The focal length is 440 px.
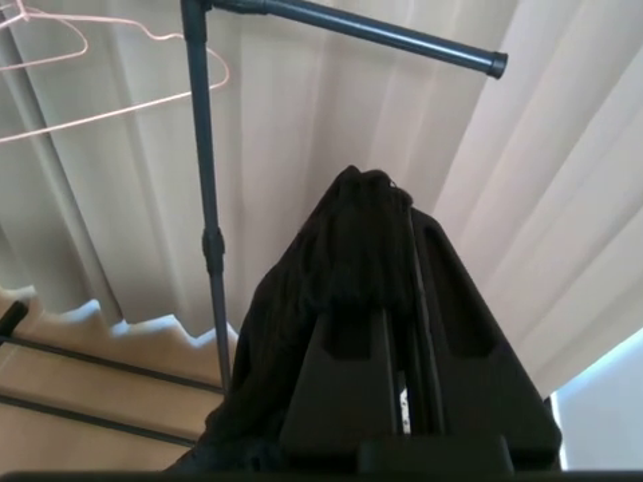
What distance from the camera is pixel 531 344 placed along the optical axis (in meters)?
1.170

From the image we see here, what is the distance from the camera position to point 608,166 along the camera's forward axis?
0.704m

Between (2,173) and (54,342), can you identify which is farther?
(54,342)

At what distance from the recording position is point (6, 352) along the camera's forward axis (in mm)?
1380

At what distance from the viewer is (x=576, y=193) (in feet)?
2.513

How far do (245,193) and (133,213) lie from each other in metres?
0.344

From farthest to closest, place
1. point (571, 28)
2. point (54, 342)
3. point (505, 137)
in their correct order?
point (54, 342)
point (505, 137)
point (571, 28)

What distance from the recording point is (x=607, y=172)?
0.715 metres

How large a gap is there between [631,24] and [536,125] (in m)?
0.186

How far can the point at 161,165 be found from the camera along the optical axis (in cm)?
95.0

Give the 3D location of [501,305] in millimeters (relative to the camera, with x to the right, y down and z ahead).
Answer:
(460, 165, 1067)

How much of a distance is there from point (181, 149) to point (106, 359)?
0.809 m

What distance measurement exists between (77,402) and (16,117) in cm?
80.4

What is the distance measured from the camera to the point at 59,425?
4.115 feet

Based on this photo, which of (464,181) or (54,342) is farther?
(54,342)

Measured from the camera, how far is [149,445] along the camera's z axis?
1.239m

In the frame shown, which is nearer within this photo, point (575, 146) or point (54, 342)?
point (575, 146)

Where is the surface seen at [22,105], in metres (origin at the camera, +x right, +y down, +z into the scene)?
(-0.571, -0.261, 0.878)

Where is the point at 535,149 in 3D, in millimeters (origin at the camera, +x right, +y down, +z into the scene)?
(368, -158, 715)

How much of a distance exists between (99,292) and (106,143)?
53.7cm

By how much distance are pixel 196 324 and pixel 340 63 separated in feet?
3.235

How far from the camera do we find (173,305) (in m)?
1.393

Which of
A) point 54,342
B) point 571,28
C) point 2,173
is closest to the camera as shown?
point 571,28
